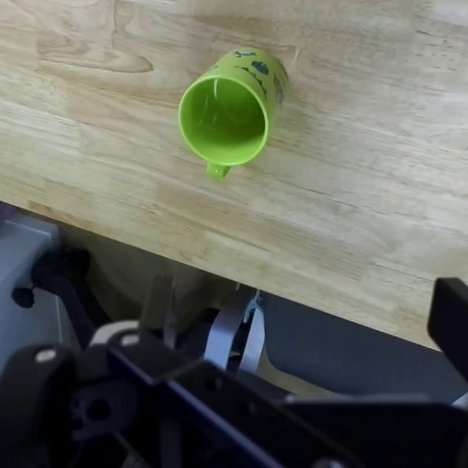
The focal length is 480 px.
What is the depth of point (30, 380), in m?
0.097
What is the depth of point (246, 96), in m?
0.499
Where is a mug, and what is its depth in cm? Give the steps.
Location: (224, 123)
Opposite edges: (191, 149), (284, 66)
Apparent span = √((284 − 191)² + (149 − 66)²) = 125 px
Physical span ≈ 12.5 cm
Depth = focal length × physical span ÷ apparent span = 480 × 12.5 ÷ 125 = 48.0 cm
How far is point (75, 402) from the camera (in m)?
0.109
